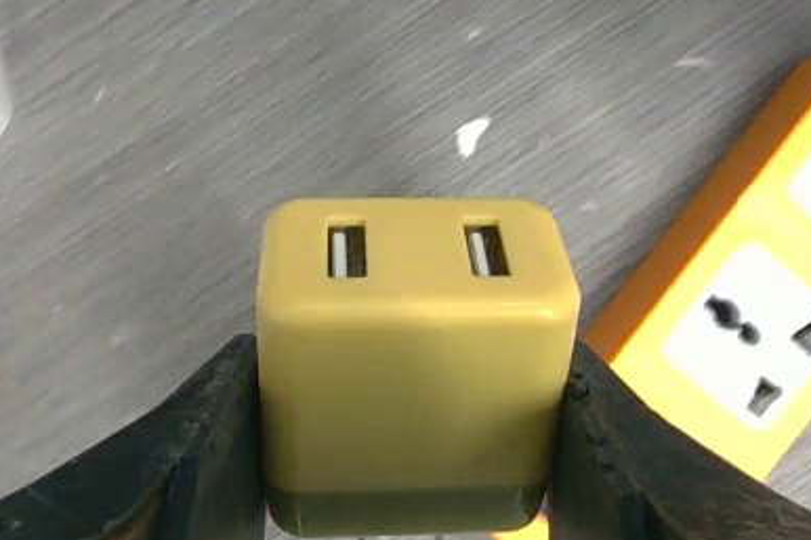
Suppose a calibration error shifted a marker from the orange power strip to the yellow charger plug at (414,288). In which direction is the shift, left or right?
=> left
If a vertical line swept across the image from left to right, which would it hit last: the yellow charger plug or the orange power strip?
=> the orange power strip
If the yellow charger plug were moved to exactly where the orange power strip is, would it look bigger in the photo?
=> no
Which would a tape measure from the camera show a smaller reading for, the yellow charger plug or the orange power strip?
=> the yellow charger plug
